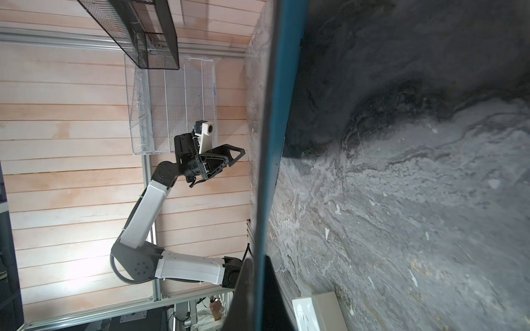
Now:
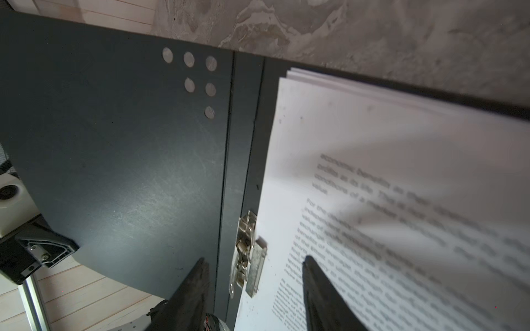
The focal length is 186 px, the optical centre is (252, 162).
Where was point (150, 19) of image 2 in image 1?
[254, 22]
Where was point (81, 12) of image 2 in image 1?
[208, 21]
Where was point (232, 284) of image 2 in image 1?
hidden
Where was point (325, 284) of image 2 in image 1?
on the gripper
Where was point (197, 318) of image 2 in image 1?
on the gripper
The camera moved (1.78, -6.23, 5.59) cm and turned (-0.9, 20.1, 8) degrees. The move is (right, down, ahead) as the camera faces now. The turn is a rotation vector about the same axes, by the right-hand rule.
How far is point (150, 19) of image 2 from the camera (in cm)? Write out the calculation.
In image 1: (254, 22)
Lens distortion: small, but non-square pixels can throw off triangulation
Depth ≈ 52.4 cm
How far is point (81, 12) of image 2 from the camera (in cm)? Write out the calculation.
In image 1: (208, 21)
Lens distortion: small, but non-square pixels can throw off triangulation
Depth ≈ 47.4 cm
